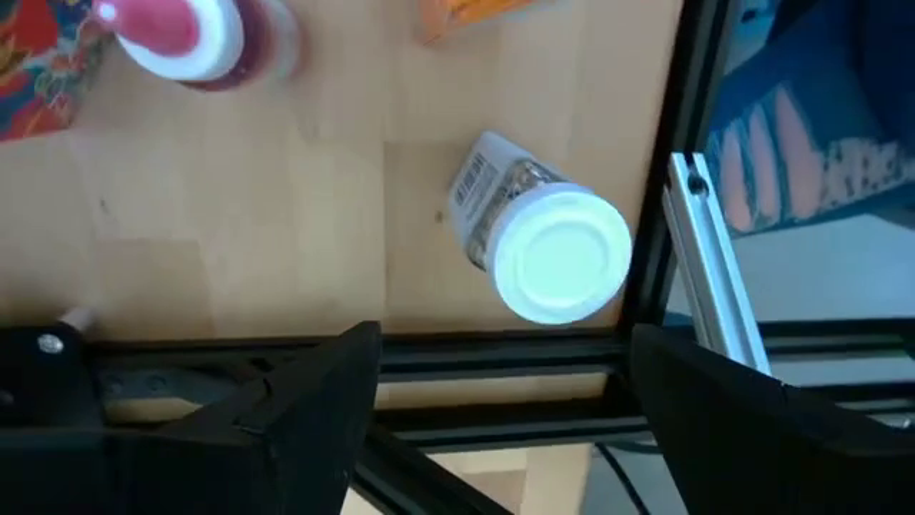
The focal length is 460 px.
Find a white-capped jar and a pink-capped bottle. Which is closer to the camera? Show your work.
White-capped jar: at (541, 231), depth ≈ 14.0 cm
Pink-capped bottle: at (218, 45), depth ≈ 11.8 cm
Depths: 11.8 < 14.0
Answer: pink-capped bottle
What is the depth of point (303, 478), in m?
0.069
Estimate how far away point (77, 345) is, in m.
0.220
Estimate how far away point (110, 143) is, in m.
0.209
